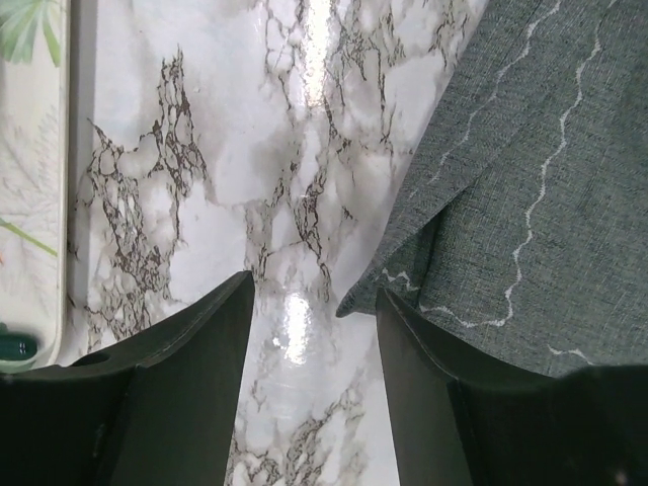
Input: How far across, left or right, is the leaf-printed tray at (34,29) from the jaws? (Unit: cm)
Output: left: 13.1 cm
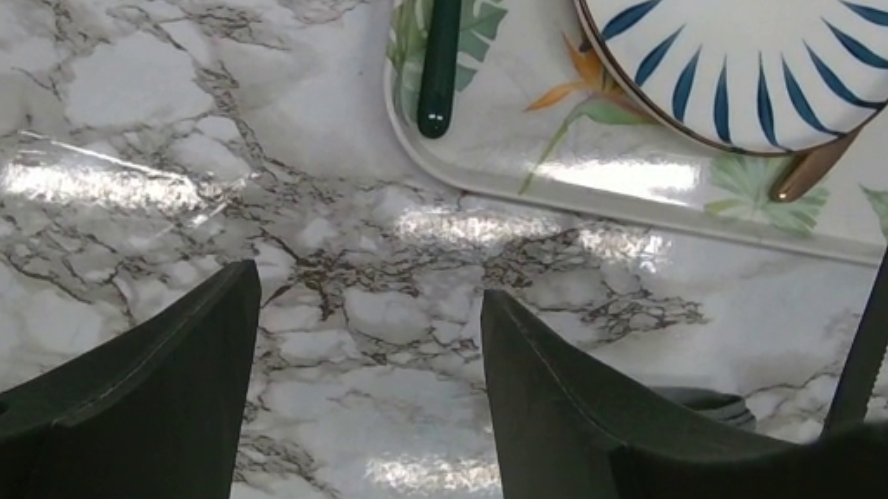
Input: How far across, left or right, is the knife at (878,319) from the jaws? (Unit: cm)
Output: right: 17.7 cm
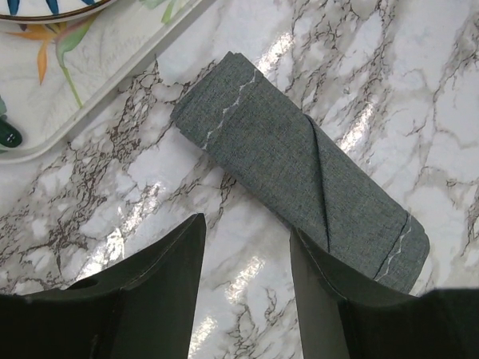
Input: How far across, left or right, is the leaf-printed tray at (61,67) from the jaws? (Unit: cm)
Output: left: 14.5 cm
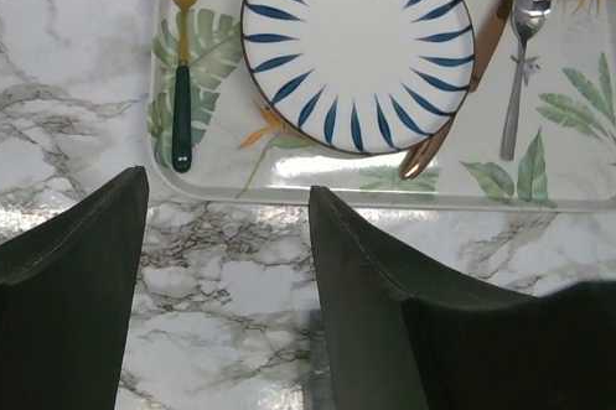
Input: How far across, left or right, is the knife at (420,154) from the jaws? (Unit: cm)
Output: right: 15.3 cm
